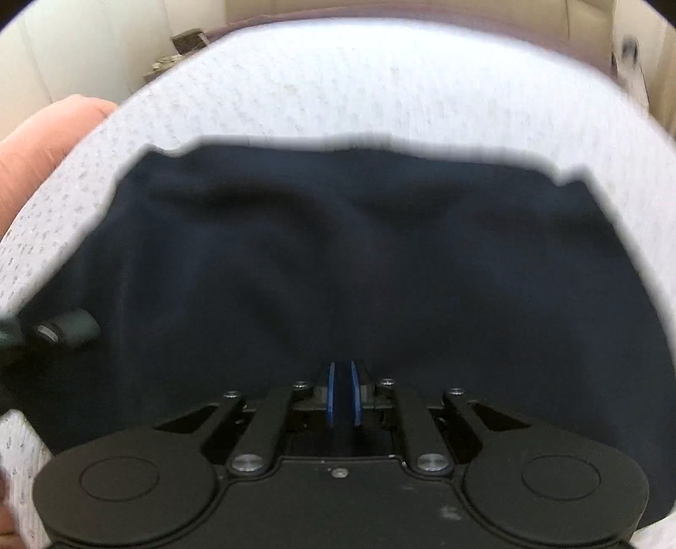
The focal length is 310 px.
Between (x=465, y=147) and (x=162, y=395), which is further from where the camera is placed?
(x=465, y=147)

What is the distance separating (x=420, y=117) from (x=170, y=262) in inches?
16.09

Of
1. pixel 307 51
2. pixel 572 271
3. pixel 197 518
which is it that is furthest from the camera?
pixel 307 51

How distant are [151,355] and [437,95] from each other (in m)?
0.583

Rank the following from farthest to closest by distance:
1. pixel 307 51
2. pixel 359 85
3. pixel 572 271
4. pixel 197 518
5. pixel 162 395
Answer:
pixel 307 51, pixel 359 85, pixel 572 271, pixel 162 395, pixel 197 518

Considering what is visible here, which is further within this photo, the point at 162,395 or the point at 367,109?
the point at 367,109

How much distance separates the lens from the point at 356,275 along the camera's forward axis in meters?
0.180

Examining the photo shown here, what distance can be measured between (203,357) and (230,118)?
45.2 centimetres

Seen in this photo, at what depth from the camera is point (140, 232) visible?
0.188 meters

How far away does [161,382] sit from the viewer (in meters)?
0.152

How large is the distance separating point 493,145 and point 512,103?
250 millimetres

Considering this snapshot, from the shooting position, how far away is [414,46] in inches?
29.25

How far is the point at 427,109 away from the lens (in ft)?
1.422

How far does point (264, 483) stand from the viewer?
0.051 metres

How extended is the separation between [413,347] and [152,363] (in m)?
0.148

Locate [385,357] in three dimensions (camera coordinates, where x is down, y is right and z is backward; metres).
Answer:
(0.032, 0.022, -0.161)

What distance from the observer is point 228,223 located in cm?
19.8

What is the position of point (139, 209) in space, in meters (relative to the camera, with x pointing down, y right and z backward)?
(-0.065, -0.153, -0.196)

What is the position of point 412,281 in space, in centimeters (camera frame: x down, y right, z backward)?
(-0.8, 4.2, -18.2)

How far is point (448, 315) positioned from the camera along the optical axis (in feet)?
0.562

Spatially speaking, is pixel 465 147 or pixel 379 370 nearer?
pixel 379 370

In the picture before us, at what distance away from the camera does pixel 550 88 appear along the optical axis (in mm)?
601

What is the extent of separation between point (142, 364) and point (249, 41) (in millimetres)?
1341
